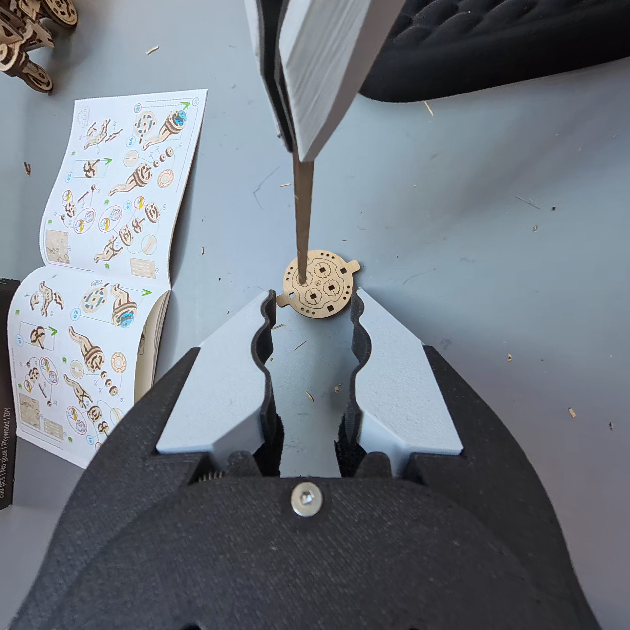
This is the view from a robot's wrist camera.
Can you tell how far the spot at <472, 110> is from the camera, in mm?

146

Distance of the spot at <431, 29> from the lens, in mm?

136

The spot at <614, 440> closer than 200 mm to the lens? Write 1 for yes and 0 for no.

1

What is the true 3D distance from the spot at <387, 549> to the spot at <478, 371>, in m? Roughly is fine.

0.12

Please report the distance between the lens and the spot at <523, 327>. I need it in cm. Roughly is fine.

13

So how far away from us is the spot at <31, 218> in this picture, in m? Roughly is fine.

0.25

